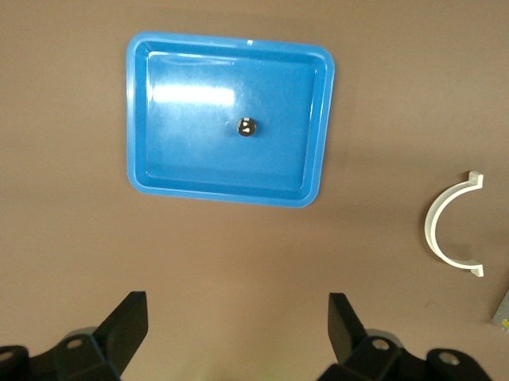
Prompt: Would the left arm have the shorter reach to the white curved bracket, if arms stood at the photo's left and right edges?
Response: No.

Prompt: To slide the white curved bracket toward the centre of the photo, which side of it should I push, right or left?
Response: Right.

